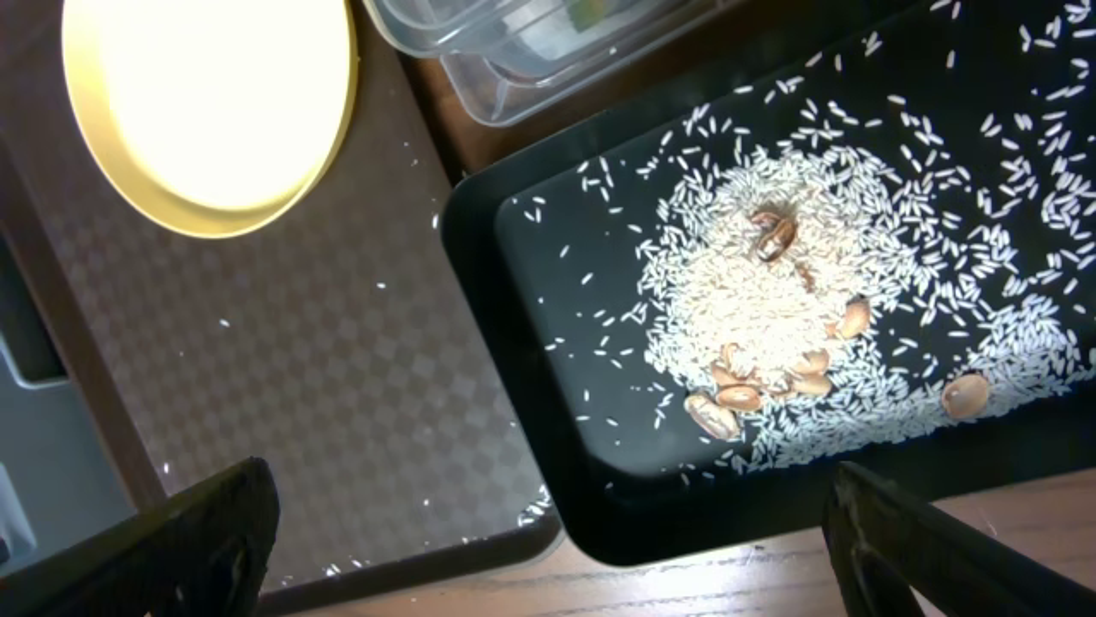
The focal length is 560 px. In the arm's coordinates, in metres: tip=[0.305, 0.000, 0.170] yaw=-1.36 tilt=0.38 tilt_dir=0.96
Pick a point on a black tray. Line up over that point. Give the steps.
Black tray: pixel (1021, 446)
Where the gripper would land: (644, 325)
Offset right in the picture ≈ 0.151 m
Offset up in the picture ≈ -0.039 m
Picture right, in the arm's axes = (cos(yaw), sin(yaw)) = (cos(-1.36), sin(-1.36)) = (0.209, -0.978)
Picture up, in the arm's axes = (-sin(yaw), cos(yaw)) = (0.978, 0.209)
Move = offset right × picture right + offset up × picture up = 0.151 × (0.209, -0.978) + (-0.039) × (0.978, 0.209) = (-0.007, -0.156) m
Target = tip + move = (0.305, 0.000) + (-0.007, -0.156) = (0.298, -0.156) m
Distance to move = √((-0.007)² + (-0.156)²) = 0.156 m
Lined up to begin with (within 0.02 m)? 0.156 ≥ 0.02, so no
